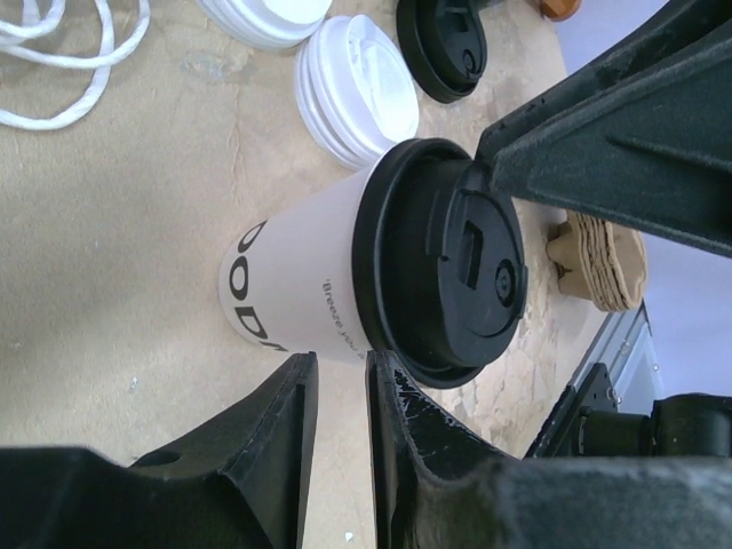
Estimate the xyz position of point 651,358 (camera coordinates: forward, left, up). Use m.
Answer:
(0.692, -0.407, -0.120)

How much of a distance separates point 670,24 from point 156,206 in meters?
0.20

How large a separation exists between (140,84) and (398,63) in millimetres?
166

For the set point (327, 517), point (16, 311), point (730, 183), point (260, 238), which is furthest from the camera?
point (327, 517)

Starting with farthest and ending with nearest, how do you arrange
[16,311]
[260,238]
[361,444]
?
[361,444] > [260,238] > [16,311]

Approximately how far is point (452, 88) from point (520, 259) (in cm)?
22.6

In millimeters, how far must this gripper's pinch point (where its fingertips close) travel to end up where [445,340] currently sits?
31

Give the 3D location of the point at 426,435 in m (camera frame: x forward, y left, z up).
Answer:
(0.083, -0.010, -0.027)

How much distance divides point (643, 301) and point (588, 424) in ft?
1.01

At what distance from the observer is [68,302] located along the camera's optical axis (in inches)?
7.42

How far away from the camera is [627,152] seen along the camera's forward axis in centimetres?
14.1

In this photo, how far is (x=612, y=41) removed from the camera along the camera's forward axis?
0.57 meters

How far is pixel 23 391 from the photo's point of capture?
17.5 centimetres

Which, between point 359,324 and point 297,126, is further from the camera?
point 297,126

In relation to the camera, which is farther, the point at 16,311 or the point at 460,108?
the point at 460,108

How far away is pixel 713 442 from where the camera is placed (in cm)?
38.0

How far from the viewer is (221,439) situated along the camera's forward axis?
0.08m

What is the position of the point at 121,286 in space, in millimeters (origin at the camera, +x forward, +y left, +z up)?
(203, 101, -5)

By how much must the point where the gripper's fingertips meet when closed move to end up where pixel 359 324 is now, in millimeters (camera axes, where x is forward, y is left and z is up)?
(8, -5, 11)

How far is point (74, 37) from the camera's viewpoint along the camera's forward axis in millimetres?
199

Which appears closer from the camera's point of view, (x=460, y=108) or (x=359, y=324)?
(x=359, y=324)

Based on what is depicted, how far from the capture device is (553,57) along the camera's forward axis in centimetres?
56.0

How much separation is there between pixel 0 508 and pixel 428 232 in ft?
0.41

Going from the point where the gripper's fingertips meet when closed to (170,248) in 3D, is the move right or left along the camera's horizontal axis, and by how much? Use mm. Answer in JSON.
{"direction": "left", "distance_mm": 81}

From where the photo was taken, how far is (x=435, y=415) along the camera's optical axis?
0.09 metres

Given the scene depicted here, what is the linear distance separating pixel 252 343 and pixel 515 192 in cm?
15.1

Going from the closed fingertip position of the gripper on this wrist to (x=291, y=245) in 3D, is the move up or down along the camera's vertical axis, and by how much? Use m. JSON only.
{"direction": "up", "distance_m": 0.037}
